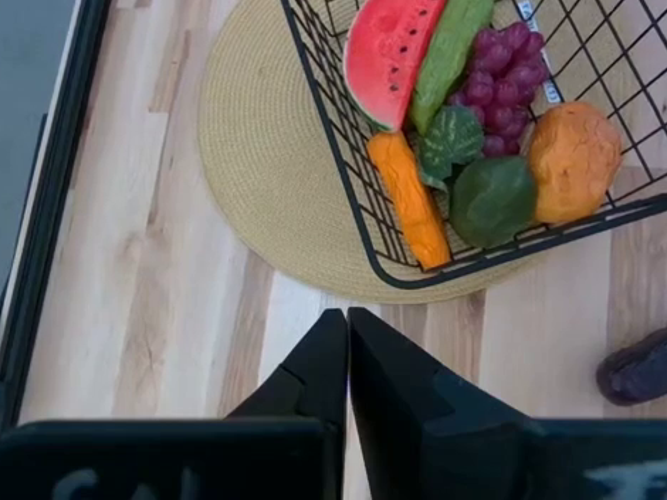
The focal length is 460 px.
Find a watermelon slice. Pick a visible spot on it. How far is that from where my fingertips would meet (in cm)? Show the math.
Where the fingertips would meet: at (343, 329), depth ~ 11.0 cm
Watermelon slice: at (396, 22), depth ~ 36.3 cm
Ahead = object depth - fingertip depth = 36.3 - 11.0 = 25.3 cm
Right of the fingertips ~ 6.6 cm
Down from the fingertips ~ -19.9 cm
Total distance = sqrt(ahead**2 + right**2 + down**2) = sqrt(25.3**2 + 6.6**2 + (-19.9)**2) = 32.9 cm
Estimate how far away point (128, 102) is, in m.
0.464
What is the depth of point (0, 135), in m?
1.578
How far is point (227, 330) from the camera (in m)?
0.403
